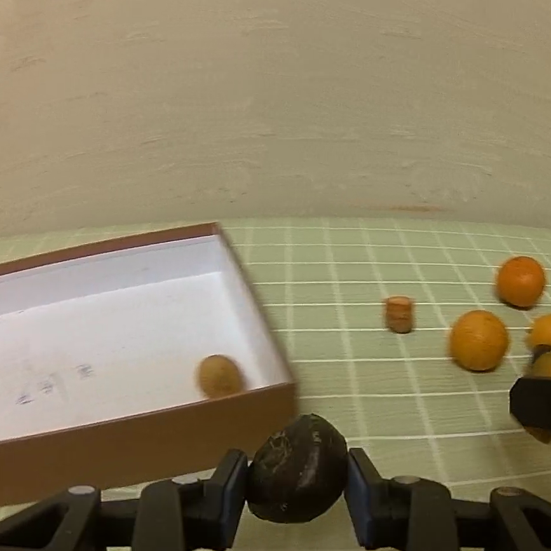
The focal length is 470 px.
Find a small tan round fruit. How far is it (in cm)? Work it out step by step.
Location: (218, 377)
Endpoints: (197, 380), (240, 370)
Size in the image = √((240 − 197)² + (380 − 370)²) = 44 px
Actual size ≈ 2.5 cm
Distance = focal length × actual size ÷ size in the image = 470 × 2.5 ÷ 44 = 26.7 cm
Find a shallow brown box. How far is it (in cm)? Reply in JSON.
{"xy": [24, 379], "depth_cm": 27.8}
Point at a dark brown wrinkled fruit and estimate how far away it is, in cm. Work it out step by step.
Location: (300, 471)
Endpoints: (256, 516), (339, 432)
Size in the image = √((339 − 256)² + (516 − 432)²) = 118 px
Actual size ≈ 3.6 cm
Distance = focal length × actual size ÷ size in the image = 470 × 3.6 ÷ 118 = 14.3 cm
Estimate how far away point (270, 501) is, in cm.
13.3
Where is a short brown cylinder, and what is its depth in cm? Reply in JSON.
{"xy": [398, 305], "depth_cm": 31.8}
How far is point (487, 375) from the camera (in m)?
0.29
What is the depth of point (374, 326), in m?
0.34
